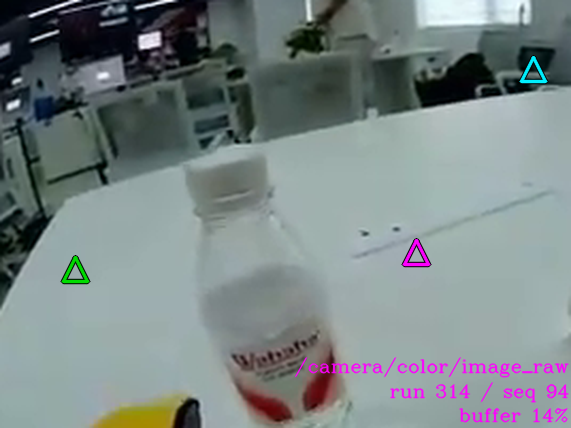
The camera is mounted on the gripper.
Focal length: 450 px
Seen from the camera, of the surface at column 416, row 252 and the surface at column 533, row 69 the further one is the surface at column 533, row 69.
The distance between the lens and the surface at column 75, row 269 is 56 cm.
